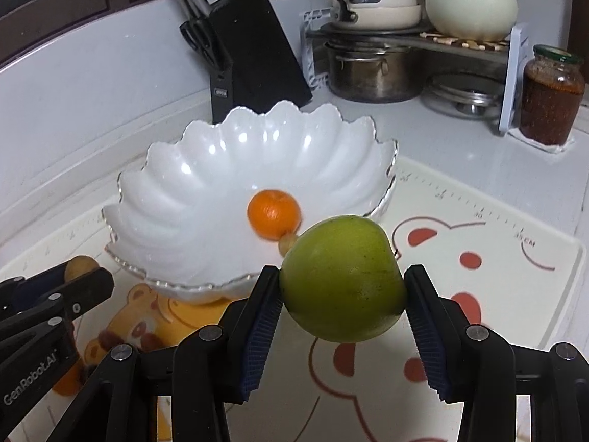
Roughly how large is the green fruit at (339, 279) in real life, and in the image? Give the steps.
True size ≈ 4.5 cm
Endpoints: (318, 222), (362, 341)
Size in the image = √((362 − 318)² + (341 − 222)²) = 127 px
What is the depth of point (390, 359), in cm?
19.2
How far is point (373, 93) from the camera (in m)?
0.55
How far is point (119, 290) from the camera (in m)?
0.24
